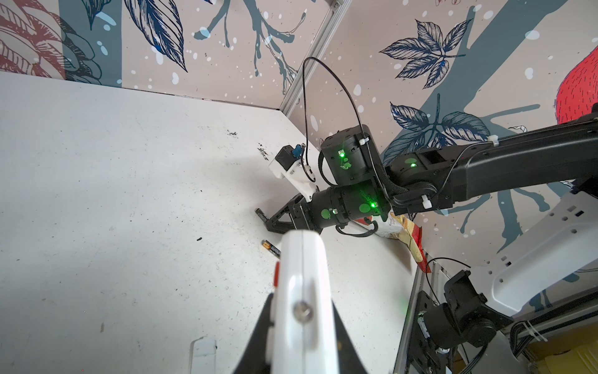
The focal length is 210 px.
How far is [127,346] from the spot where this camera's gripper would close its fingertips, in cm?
21.8

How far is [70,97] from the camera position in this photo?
360 mm

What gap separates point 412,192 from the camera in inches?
10.32

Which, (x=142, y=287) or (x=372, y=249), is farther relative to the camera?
(x=372, y=249)

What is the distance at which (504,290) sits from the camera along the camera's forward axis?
32.1 centimetres

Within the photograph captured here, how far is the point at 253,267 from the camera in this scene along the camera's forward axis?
32.9 cm

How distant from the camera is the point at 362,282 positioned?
0.44m

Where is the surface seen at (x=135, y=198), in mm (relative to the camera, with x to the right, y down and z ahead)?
(-234, 21, 303)

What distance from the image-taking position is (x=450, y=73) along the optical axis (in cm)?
57.6

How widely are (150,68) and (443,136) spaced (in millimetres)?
788

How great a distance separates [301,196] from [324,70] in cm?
61.5

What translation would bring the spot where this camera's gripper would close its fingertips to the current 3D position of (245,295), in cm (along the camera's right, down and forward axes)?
(-7.2, 9.6, 20.0)

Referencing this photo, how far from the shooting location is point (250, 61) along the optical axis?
666 mm

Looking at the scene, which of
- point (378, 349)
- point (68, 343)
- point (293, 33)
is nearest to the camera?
point (68, 343)

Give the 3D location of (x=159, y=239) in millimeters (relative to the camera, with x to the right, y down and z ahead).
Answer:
(-186, 72, 283)

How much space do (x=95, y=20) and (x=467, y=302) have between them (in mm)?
808

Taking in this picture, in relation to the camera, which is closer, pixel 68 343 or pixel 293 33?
pixel 68 343

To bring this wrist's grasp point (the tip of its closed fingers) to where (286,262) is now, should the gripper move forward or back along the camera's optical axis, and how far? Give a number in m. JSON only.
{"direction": "back", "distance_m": 0.020}

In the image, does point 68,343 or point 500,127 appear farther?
point 500,127

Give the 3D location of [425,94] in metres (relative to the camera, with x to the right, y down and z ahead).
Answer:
(0.376, -0.242, 0.618)

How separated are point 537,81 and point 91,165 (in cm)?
89.2

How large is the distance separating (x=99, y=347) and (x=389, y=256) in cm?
56.9

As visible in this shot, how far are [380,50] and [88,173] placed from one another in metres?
0.77

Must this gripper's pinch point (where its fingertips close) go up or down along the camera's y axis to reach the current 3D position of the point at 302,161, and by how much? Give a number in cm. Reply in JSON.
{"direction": "up", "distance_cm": 8.2}

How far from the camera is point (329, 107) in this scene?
80.7cm

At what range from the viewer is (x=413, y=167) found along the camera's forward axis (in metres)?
0.28

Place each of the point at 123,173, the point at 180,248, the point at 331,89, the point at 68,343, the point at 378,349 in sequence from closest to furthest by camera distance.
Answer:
the point at 68,343, the point at 180,248, the point at 123,173, the point at 378,349, the point at 331,89
